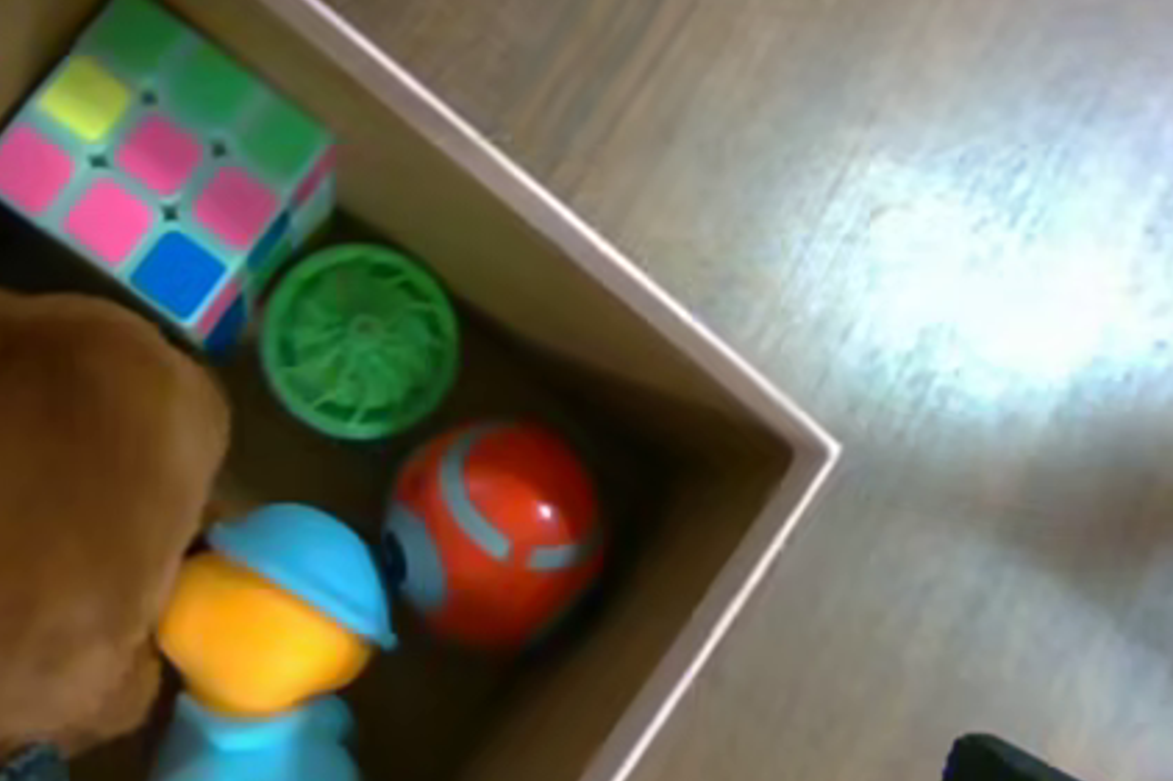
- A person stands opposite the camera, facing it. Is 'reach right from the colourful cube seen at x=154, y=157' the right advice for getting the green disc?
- No.
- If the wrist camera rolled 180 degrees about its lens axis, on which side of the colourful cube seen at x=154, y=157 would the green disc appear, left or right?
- Left.
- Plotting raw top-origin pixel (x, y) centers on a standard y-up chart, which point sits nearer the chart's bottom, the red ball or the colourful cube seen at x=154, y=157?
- The colourful cube.
